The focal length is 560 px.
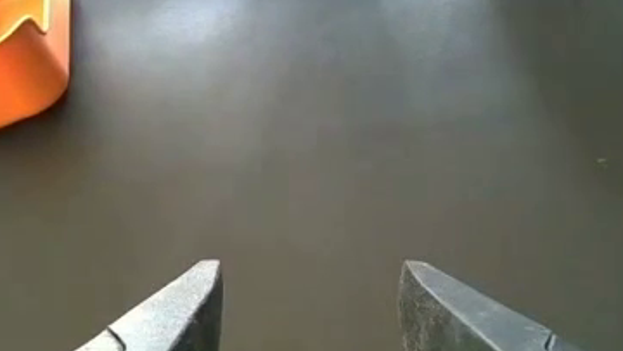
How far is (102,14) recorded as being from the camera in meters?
0.485

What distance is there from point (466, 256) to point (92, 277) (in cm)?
22.3

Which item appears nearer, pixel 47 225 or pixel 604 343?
pixel 604 343

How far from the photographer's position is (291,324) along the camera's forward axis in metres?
0.299

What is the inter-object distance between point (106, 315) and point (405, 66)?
247 millimetres

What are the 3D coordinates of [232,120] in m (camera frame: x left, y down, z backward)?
(0.055, -0.038, -0.385)

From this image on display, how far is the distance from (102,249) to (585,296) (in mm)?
275

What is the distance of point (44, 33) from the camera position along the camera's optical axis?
1.293 ft

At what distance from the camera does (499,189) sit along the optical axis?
316 mm

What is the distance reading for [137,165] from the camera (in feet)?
1.254

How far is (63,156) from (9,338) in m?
0.136

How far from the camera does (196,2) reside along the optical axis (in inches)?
18.26

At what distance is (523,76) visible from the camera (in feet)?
1.160

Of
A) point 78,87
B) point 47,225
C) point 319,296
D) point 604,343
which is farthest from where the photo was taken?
point 78,87

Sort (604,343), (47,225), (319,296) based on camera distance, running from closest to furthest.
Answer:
(604,343)
(319,296)
(47,225)

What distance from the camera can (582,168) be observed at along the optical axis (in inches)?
12.32

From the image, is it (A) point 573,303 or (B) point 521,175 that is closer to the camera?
(A) point 573,303

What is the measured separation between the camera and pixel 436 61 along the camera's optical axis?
374 millimetres

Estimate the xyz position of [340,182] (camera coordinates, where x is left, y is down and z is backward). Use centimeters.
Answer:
(-1.6, 0.4, -34.0)

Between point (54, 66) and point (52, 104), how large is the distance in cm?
3.9

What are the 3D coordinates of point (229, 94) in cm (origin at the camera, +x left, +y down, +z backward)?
(5.9, -5.8, -39.9)

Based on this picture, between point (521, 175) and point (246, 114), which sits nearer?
point (521, 175)

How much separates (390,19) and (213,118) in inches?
5.63
